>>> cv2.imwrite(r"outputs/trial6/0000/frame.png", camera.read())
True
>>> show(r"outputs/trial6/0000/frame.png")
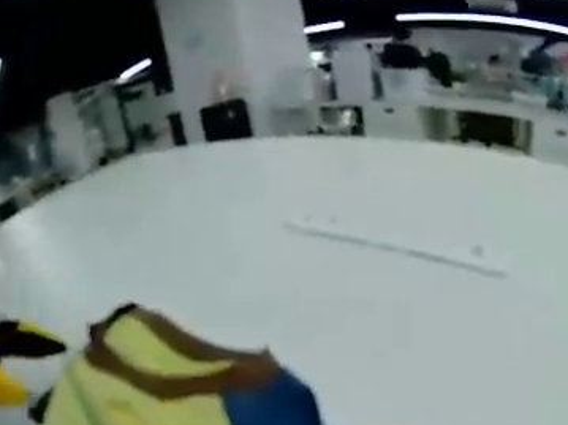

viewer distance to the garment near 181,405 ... 16.1 centimeters
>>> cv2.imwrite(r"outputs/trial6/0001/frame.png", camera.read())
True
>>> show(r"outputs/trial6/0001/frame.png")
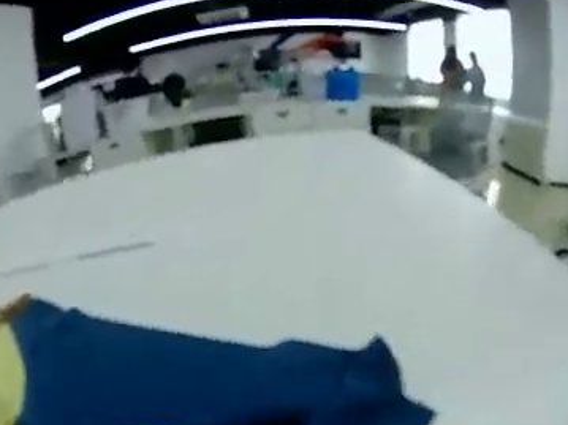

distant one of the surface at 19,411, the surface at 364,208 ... the surface at 364,208
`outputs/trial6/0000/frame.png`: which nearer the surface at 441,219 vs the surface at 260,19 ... the surface at 441,219
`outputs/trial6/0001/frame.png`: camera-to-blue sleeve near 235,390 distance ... 16.9 centimeters
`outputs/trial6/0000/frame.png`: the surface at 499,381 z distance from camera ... 18.1 centimeters
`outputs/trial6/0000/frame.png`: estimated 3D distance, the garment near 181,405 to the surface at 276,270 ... 21.8 centimeters
